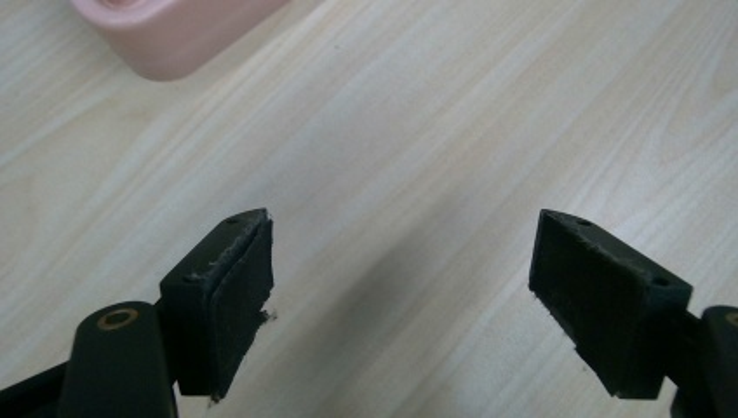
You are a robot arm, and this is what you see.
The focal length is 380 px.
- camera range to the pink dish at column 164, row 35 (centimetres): 14
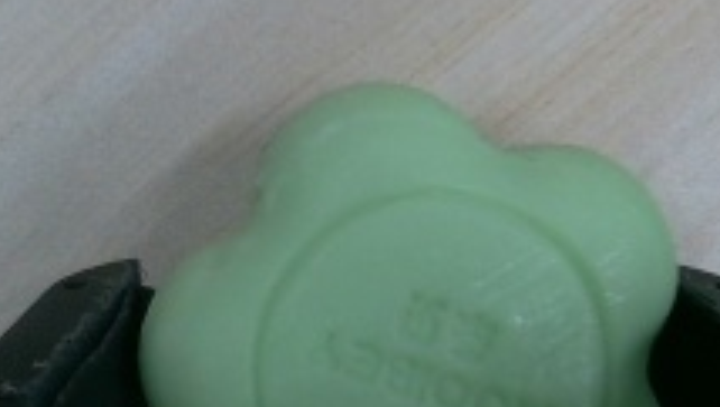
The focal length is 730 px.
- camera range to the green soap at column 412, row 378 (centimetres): 7
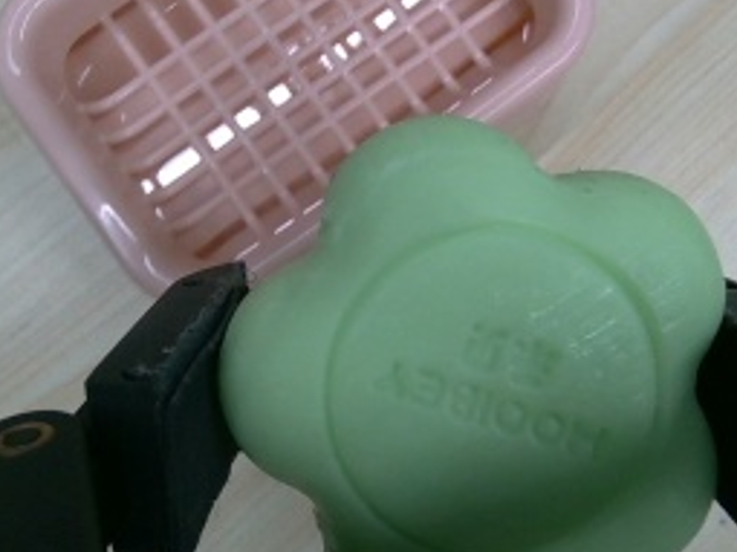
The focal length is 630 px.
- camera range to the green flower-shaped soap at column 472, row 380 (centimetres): 7
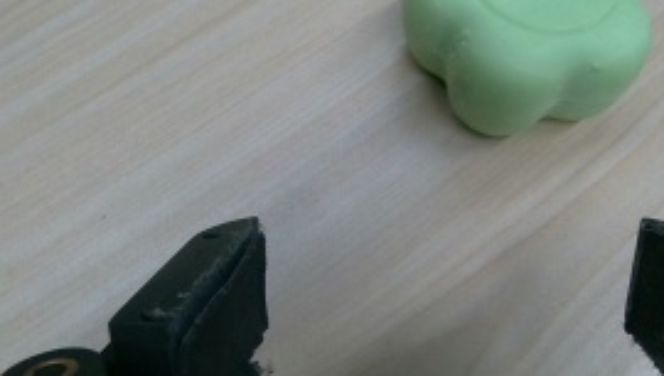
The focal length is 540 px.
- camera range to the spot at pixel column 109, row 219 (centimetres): 15
